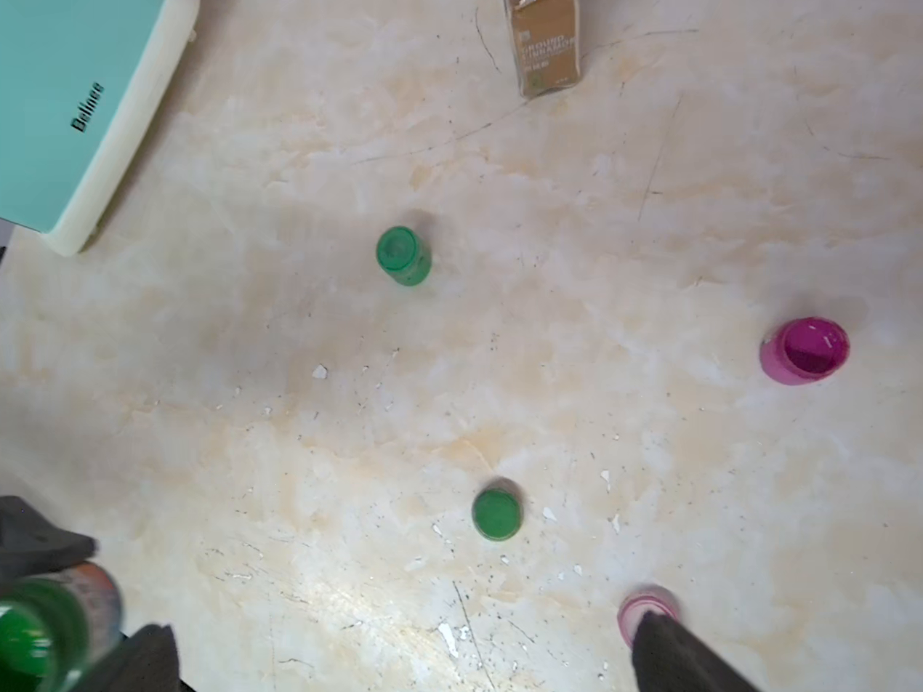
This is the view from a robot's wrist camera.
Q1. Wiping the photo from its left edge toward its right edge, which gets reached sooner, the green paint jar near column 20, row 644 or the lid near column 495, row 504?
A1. the green paint jar

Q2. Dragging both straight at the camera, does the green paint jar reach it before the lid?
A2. yes

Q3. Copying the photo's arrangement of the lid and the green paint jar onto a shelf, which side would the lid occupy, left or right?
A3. right

